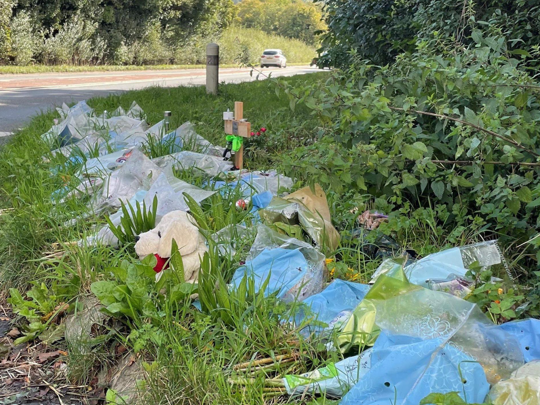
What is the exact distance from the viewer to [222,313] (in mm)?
2447

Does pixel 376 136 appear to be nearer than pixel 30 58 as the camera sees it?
Yes

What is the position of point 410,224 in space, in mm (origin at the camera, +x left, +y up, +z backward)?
(-645, -99, -3159)

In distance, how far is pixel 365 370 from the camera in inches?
78.6

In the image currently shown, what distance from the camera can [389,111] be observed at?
3.17m

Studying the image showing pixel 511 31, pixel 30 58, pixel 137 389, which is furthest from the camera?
pixel 30 58

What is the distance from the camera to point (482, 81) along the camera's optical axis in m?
3.06

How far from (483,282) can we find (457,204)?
2.46 ft

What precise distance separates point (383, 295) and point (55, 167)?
307 cm

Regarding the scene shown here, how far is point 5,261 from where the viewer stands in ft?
10.9

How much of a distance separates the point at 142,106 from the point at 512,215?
5.84 m

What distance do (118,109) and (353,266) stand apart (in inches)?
163

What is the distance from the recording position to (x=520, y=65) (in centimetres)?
431

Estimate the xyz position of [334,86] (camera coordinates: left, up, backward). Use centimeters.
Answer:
(-34, 62, -361)

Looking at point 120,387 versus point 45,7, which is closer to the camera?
point 120,387

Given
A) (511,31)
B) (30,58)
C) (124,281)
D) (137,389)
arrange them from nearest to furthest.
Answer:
(137,389), (124,281), (511,31), (30,58)

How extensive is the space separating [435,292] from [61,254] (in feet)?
5.96

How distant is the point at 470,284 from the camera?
255cm

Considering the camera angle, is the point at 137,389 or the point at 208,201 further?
the point at 208,201

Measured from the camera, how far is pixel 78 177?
4260mm

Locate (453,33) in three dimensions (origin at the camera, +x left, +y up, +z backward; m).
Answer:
(-1.40, 1.29, -5.20)

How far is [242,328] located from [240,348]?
0.10 metres

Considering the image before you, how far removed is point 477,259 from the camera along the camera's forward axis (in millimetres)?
2700
